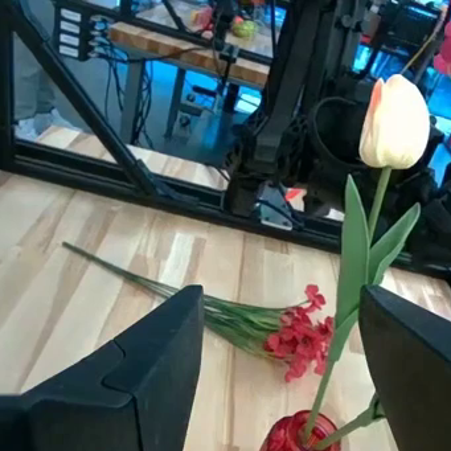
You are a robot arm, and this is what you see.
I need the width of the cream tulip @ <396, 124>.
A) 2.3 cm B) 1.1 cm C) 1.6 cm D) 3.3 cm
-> D
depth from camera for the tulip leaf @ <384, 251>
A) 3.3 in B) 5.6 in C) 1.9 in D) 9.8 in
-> D
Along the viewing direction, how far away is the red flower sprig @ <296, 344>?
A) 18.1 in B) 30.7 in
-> A
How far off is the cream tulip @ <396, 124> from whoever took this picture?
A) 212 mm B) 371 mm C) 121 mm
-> A
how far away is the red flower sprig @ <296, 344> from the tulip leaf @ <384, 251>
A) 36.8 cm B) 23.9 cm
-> B
